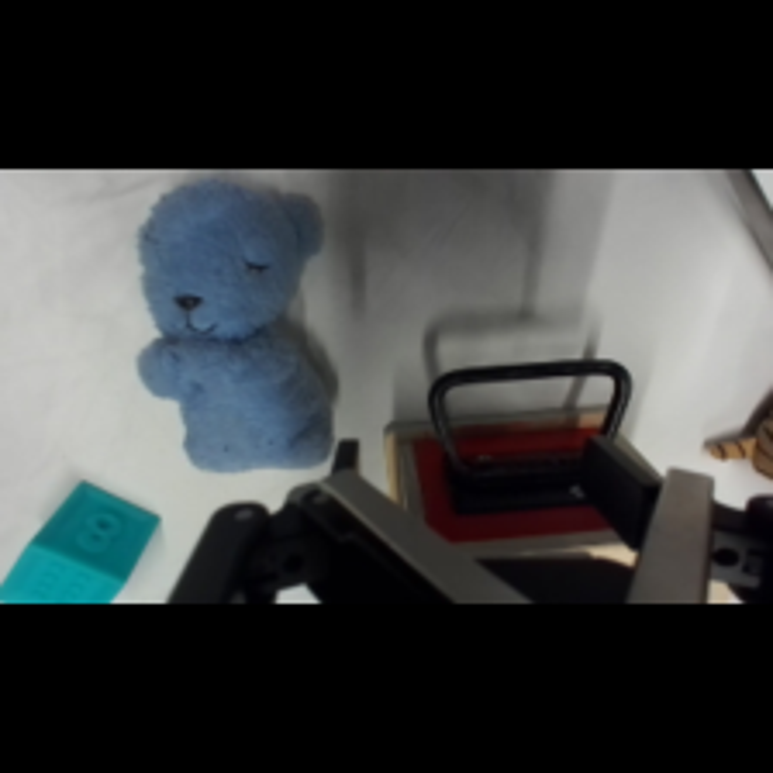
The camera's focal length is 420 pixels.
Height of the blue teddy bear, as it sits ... 64 millimetres
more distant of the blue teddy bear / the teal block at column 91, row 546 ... The teal block
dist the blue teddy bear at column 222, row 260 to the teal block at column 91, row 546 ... 205 millimetres
